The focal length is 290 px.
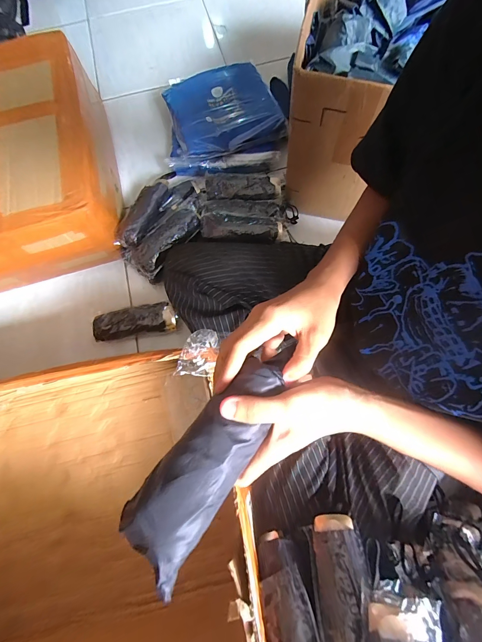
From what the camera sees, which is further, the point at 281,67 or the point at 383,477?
the point at 281,67

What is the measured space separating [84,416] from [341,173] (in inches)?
27.51

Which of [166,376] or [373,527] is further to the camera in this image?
[166,376]

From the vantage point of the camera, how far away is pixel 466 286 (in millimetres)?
220

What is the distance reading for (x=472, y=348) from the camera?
233mm

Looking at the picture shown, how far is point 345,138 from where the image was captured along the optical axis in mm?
436

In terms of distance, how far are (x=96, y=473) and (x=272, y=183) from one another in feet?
2.262

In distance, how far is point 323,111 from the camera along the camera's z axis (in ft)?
1.334

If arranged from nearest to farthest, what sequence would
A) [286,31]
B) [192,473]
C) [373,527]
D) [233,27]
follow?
1. [192,473]
2. [373,527]
3. [233,27]
4. [286,31]

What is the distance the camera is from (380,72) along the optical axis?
0.384 metres

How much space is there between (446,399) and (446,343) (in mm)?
50

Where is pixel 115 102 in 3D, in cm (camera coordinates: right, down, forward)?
(-36.2, -64.8, 80.0)

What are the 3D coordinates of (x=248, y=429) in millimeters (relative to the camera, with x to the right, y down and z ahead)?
(9, 83, 245)

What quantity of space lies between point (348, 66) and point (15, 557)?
995mm

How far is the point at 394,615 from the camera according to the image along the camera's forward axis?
32.5cm

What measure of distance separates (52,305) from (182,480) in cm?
61.6

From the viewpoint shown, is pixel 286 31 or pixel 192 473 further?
pixel 286 31

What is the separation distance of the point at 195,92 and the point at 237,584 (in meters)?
0.962

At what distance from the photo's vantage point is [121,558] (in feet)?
1.879

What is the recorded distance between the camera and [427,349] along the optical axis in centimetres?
27.8

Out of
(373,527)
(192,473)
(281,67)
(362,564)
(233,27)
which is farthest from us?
(233,27)

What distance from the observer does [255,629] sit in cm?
38.3

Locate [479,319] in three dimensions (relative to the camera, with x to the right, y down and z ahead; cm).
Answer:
(19.2, -0.3, 22.0)
